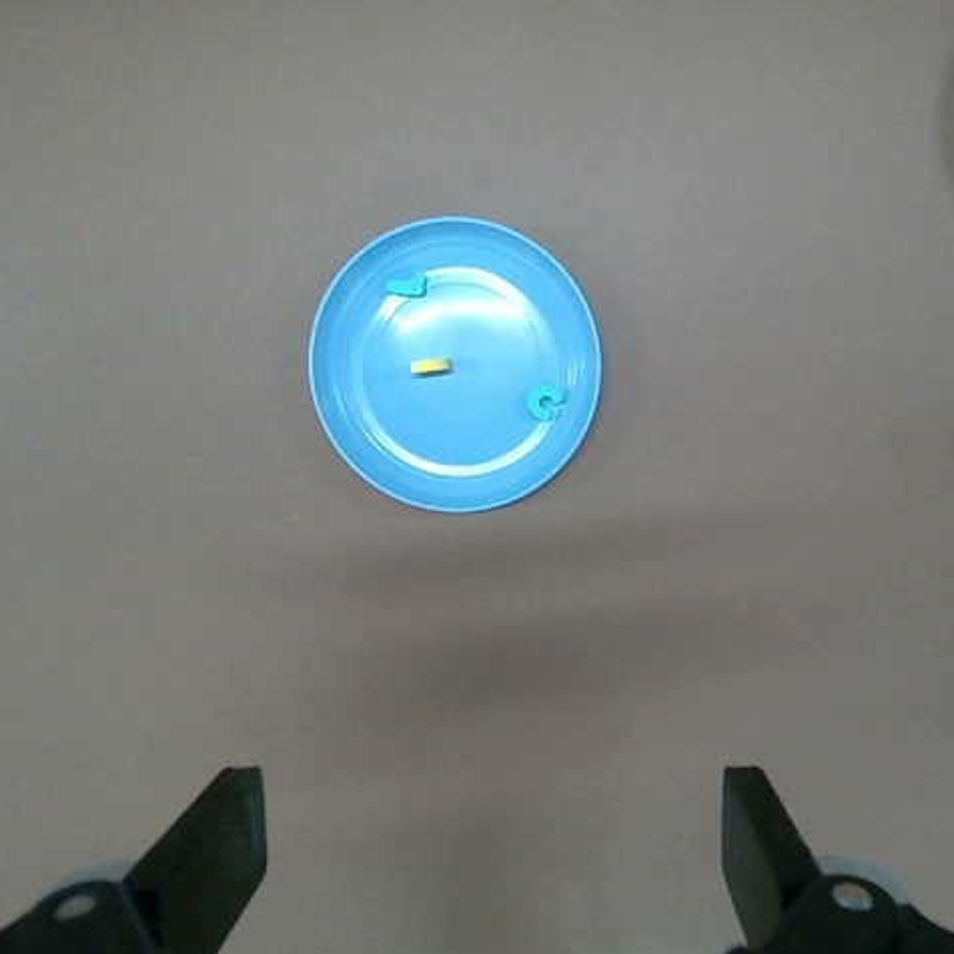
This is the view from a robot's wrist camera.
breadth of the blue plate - 19.6 cm
